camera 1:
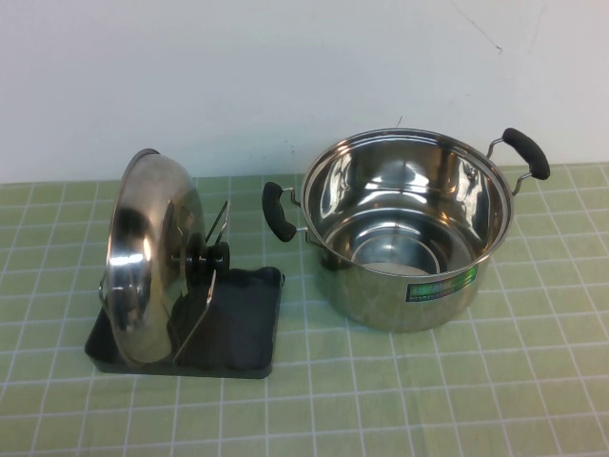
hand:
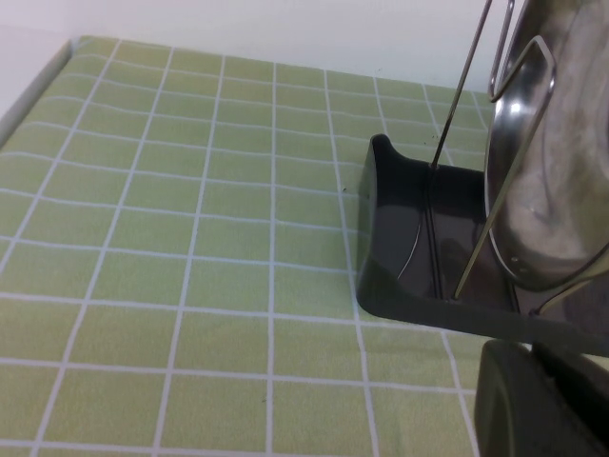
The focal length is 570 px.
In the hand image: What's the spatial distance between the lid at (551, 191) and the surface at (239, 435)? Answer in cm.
23.9cm
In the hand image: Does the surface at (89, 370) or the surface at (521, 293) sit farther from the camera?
The surface at (521, 293)
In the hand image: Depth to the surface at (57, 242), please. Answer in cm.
33.8cm
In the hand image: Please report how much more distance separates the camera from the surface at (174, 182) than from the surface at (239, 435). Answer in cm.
13.8cm
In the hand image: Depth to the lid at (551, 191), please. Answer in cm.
35.9cm
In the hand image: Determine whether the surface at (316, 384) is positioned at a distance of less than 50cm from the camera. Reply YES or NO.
YES
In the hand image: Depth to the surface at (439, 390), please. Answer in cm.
29.9cm
